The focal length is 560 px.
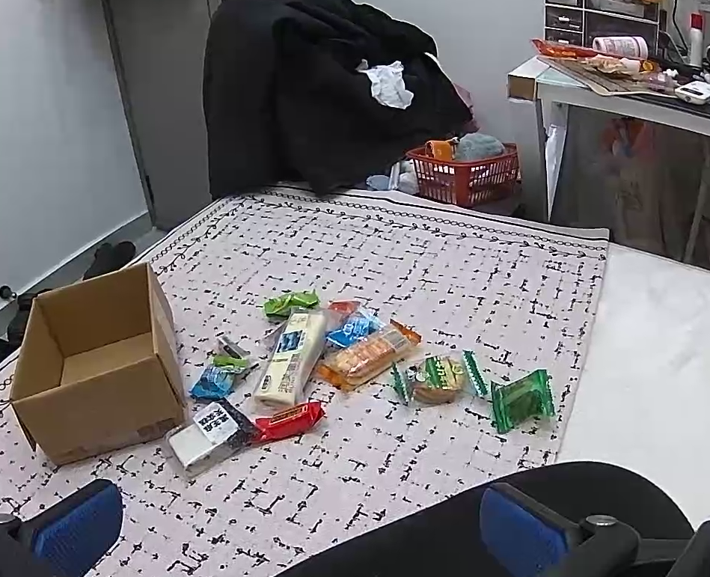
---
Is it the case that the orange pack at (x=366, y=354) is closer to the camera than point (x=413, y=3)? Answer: Yes
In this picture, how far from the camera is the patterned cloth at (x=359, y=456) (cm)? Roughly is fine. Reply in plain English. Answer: The distance from the camera to the patterned cloth at (x=359, y=456) is 46 cm.
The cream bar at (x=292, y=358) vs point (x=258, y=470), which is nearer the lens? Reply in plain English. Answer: Weighing the cream bar at (x=292, y=358) against point (x=258, y=470) for camera distance, the nearer is point (x=258, y=470).
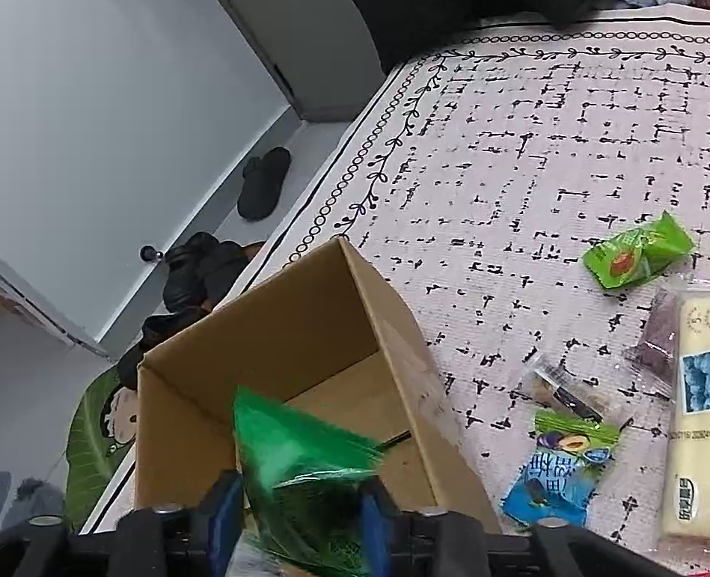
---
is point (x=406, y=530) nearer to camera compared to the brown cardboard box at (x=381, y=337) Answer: Yes
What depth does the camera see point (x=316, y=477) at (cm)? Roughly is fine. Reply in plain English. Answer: Point (x=316, y=477) appears at a camera distance of 12 cm.
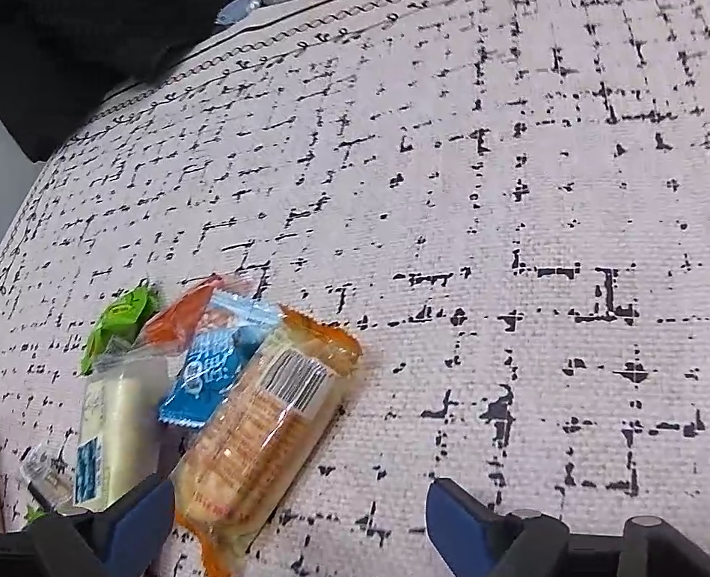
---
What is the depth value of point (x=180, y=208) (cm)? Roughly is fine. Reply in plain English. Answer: The range from the camera to point (x=180, y=208) is 35 cm.
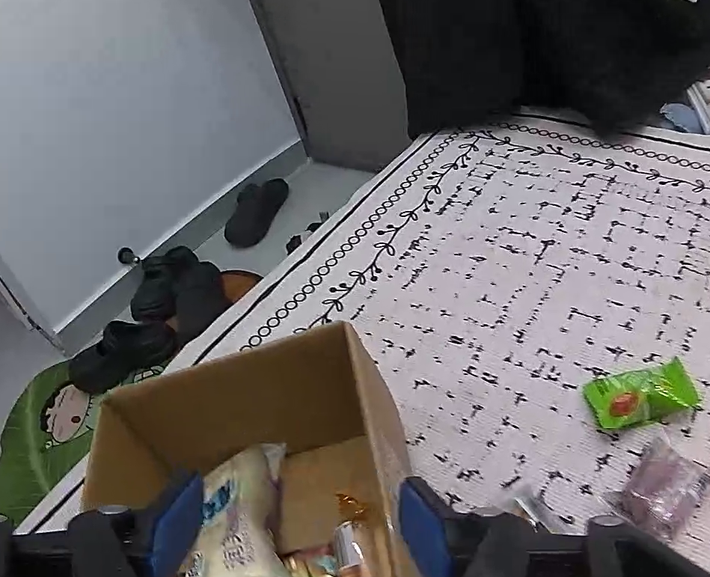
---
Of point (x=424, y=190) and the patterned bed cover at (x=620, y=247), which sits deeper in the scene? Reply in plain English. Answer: Of point (x=424, y=190) and the patterned bed cover at (x=620, y=247), the one farther from the camera is point (x=424, y=190).
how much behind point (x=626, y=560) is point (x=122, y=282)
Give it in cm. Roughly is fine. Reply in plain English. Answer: Depth-wise, point (x=122, y=282) exceeds point (x=626, y=560) by 122 cm.
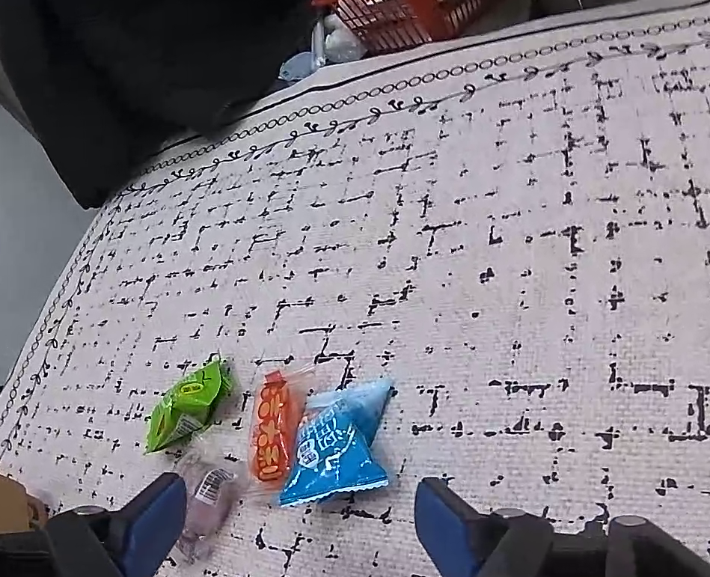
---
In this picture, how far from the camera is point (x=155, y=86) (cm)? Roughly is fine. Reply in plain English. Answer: Point (x=155, y=86) has a depth from the camera of 48 cm.
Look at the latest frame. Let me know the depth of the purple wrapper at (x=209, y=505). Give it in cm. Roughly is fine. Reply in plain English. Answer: The depth at the purple wrapper at (x=209, y=505) is 24 cm.
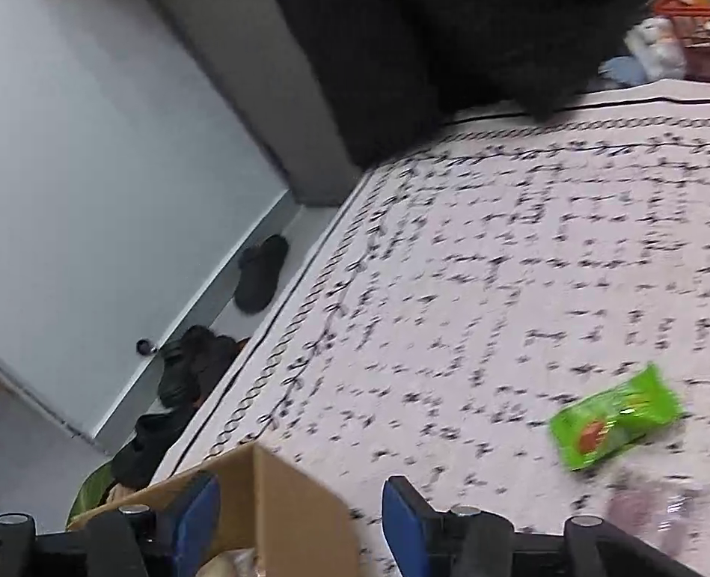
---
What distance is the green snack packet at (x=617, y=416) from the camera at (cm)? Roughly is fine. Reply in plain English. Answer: The green snack packet at (x=617, y=416) lies at roughly 24 cm from the camera.
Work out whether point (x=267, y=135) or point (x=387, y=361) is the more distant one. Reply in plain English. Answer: Comparing point (x=267, y=135) with point (x=387, y=361), the object at greater depth is point (x=267, y=135).
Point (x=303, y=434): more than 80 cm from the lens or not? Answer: No
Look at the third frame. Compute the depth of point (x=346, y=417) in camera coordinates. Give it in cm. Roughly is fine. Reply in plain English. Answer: Point (x=346, y=417) appears at a camera distance of 20 cm.
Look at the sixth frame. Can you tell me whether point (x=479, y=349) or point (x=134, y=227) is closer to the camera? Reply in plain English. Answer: Weighing point (x=479, y=349) against point (x=134, y=227) for camera distance, the nearer is point (x=479, y=349).
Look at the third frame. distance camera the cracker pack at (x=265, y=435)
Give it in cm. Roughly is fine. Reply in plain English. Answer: The cracker pack at (x=265, y=435) has a depth from the camera of 19 cm.
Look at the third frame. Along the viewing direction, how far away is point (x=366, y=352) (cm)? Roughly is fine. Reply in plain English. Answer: The depth of point (x=366, y=352) is 22 cm.
